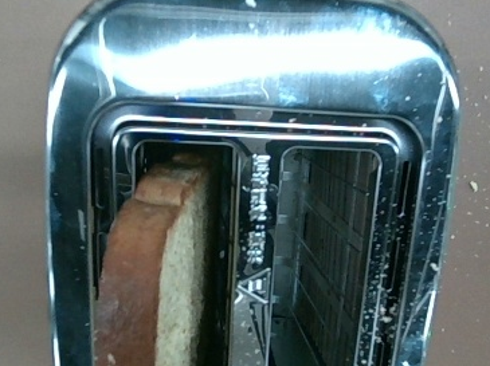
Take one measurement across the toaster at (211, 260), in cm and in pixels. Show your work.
Physical size: about 14.7 cm
Edge pixels: (48, 260), (440, 260)
Size in pixels = 440 - 48 = 392 px
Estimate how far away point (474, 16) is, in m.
0.35
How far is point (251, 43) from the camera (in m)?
0.17
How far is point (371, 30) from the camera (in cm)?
17.2
